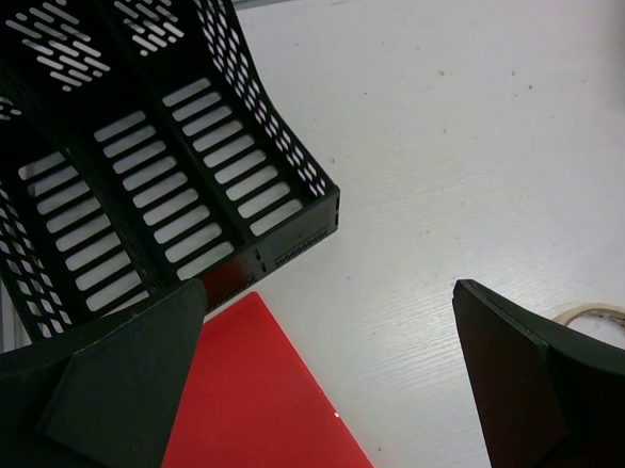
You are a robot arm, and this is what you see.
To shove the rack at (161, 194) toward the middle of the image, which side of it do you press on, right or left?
left
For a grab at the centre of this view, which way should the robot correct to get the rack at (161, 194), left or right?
left
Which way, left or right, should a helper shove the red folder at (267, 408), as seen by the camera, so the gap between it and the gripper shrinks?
right
